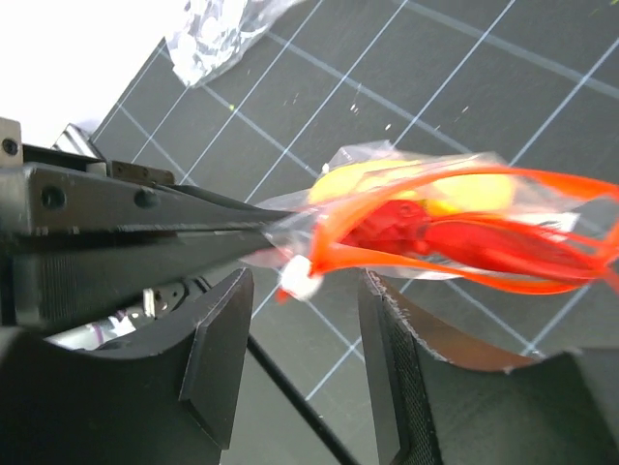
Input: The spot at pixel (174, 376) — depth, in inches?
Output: about 2.6 inches
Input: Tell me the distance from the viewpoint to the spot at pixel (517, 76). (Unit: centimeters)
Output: about 35.9 centimeters
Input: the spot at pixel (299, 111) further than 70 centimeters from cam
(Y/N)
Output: N
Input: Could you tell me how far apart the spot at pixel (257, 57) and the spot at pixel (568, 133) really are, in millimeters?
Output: about 370 millimeters
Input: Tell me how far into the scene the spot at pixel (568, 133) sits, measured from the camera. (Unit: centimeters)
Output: about 33.1 centimeters
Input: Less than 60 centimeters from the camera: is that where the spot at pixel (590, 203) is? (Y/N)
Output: Y
